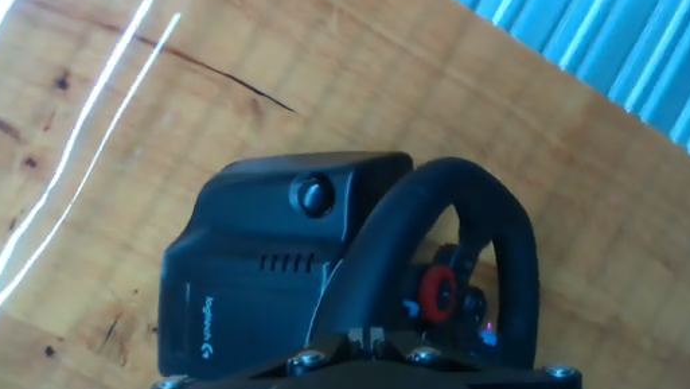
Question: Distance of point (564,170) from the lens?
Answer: 22.4 inches.

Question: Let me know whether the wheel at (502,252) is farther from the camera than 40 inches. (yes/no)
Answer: No.

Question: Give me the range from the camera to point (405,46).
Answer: The depth is 22.1 inches.

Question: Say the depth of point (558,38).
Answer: Point (558,38) sits about 22.4 inches away.

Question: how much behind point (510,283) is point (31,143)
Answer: Point (31,143) is 4.5 inches farther back.

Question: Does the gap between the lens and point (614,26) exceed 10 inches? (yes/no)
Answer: Yes.

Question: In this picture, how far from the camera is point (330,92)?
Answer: Approximately 22.1 inches.

